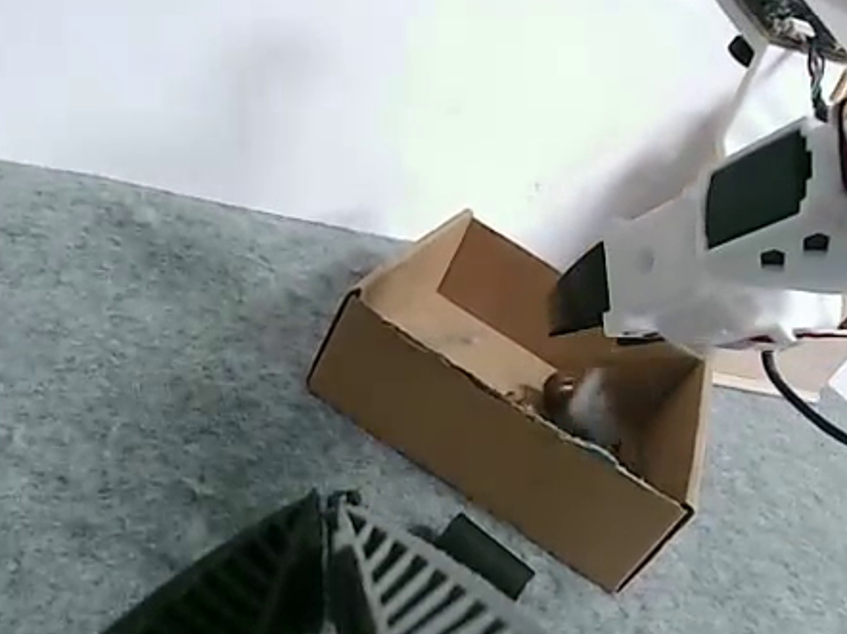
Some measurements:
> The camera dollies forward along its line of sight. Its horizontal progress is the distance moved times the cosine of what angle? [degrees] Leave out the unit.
26
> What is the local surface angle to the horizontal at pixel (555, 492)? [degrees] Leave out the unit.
87
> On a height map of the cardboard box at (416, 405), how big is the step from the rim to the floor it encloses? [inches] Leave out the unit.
1.8
